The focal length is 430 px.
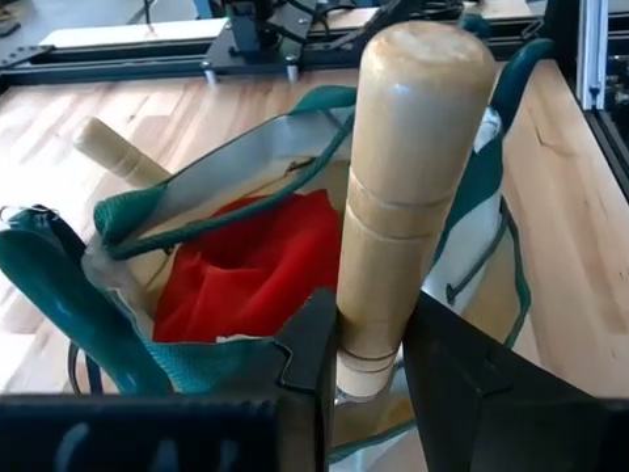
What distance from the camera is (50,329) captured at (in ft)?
1.075

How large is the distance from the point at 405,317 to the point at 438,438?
0.024 meters

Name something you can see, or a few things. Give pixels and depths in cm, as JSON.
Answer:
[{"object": "green loop handle", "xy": [64, 302], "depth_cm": 15.1}, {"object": "red fabric glove", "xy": [249, 270], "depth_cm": 18.2}]

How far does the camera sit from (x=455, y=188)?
69 millimetres

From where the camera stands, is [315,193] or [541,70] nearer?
[315,193]

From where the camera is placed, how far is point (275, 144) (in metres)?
0.215

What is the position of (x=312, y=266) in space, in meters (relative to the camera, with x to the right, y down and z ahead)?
(-0.001, 0.013, 0.178)

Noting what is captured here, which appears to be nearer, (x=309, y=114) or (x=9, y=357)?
(x=309, y=114)

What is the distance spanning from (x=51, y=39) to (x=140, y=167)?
718 millimetres

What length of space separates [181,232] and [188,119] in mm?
356

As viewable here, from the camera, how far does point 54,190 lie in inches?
17.77

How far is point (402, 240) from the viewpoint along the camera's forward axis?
73 millimetres

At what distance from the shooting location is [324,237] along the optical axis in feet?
0.613

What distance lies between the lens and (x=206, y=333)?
0.551 ft

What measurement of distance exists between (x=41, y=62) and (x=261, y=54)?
1.264 ft

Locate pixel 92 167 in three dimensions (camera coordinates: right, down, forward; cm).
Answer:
(-24.2, -7.5, 47.0)

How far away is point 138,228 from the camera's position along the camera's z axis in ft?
0.614
